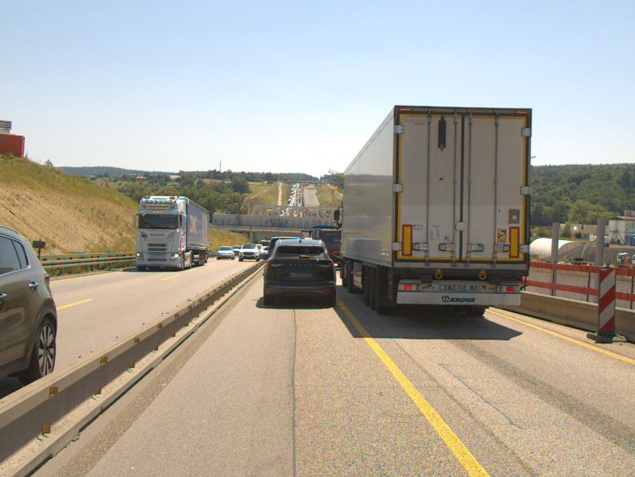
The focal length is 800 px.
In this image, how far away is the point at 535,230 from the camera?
14609mm

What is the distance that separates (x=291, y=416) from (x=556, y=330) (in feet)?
28.7

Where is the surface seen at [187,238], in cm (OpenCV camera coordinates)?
(-767, 2, 4703)

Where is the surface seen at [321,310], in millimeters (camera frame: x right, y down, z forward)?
(86, 1557, 18211)

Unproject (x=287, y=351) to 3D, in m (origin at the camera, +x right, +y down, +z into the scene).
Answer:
(-0.42, 1.51, 11.22)

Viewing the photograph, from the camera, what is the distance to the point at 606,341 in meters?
13.0

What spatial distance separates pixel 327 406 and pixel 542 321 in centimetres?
986

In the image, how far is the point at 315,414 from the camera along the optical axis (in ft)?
23.4

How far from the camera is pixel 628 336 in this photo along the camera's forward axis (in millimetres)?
13306

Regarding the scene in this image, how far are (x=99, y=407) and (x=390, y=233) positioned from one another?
30.9ft

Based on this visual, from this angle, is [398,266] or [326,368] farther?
[398,266]

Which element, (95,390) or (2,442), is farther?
(95,390)

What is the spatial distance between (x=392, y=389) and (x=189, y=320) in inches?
221

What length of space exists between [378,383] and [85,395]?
11.1 feet

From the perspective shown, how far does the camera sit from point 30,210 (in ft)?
182

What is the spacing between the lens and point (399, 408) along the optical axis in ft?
24.4

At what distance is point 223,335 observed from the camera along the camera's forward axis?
13.1m

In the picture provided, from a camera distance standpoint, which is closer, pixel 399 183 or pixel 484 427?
pixel 484 427

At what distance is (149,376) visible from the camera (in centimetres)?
898

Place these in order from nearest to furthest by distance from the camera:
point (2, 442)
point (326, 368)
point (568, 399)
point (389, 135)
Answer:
point (2, 442), point (568, 399), point (326, 368), point (389, 135)

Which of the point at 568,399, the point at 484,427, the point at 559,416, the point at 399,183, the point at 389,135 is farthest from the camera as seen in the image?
the point at 389,135

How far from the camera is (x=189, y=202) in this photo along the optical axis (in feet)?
155

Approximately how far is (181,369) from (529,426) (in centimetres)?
439
